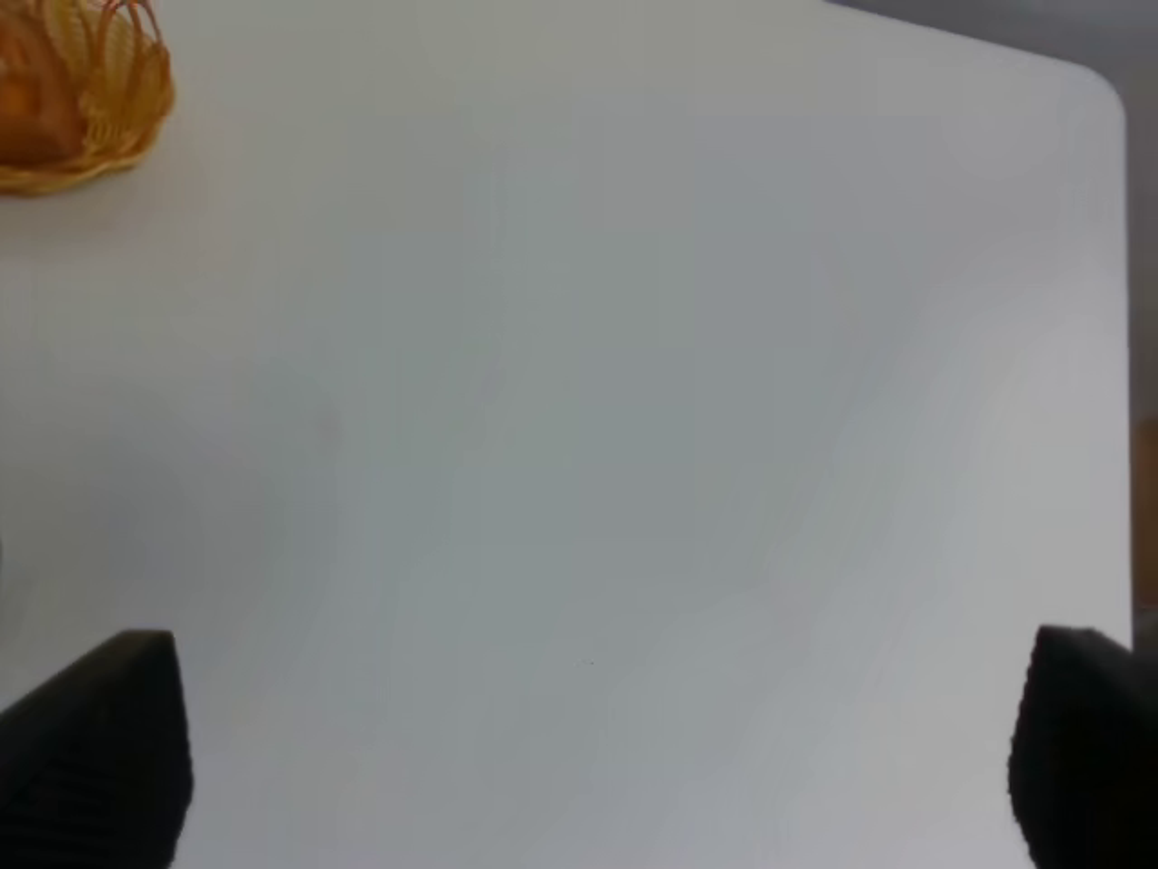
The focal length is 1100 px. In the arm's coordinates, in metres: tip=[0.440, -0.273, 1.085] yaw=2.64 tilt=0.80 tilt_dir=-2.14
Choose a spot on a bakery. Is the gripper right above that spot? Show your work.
Bakery: at (33, 113)
Where the gripper would land: (501, 856)
Offset right in the picture ≈ -0.196 m
Offset up in the picture ≈ 0.280 m
Picture right, in the arm's axes = (cos(yaw), sin(yaw)) = (cos(2.64), sin(2.64)) = (-0.877, 0.481)
Picture up, in the arm's axes = (-sin(yaw), cos(yaw)) = (-0.481, -0.877)
Move = offset right × picture right + offset up × picture up = -0.196 × (-0.877, 0.481) + 0.280 × (-0.481, -0.877) = (0.037, -0.340) m
Target = tip + move = (0.440, -0.273) + (0.037, -0.340) = (0.477, -0.613) m
Distance to move = √(0.037² + (-0.340)²) = 0.342 m
Lined up (within 0.02 m)? 0.342 ≥ 0.02, so no
